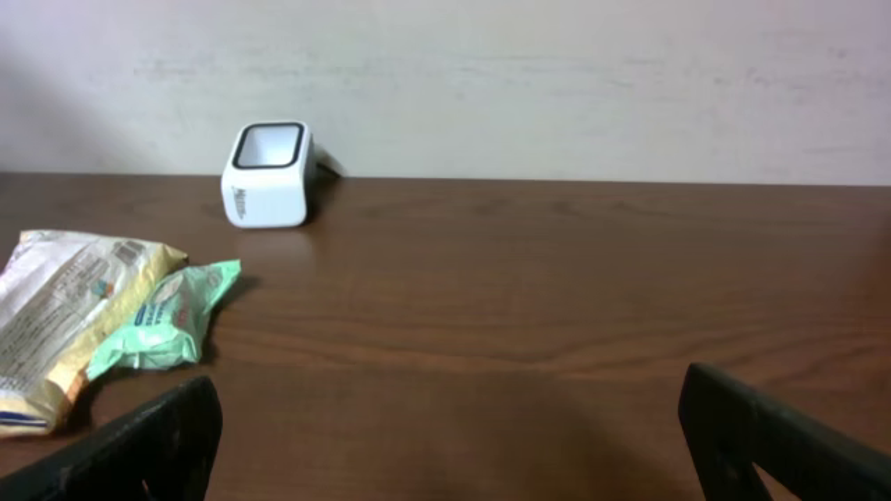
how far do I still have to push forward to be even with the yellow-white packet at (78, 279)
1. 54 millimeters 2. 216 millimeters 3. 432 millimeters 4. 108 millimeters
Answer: 2.
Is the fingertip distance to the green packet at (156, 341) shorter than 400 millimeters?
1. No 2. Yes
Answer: 2.
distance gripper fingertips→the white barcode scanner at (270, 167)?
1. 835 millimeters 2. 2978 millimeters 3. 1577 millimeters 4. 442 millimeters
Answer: 4.
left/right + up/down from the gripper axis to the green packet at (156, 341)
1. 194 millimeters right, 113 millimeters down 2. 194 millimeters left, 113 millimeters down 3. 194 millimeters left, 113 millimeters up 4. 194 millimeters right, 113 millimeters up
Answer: 2.
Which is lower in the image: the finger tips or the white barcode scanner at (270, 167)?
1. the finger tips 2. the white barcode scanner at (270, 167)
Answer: 1.
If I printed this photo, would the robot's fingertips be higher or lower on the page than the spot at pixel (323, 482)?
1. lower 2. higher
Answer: 2.
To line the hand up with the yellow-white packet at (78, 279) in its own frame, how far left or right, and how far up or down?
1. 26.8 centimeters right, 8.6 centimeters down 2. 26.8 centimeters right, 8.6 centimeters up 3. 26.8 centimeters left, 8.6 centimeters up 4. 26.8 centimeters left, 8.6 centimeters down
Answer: 4.
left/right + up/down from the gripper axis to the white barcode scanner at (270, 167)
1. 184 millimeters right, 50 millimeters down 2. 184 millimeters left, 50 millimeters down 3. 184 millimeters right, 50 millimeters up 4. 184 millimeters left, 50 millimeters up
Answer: 2.
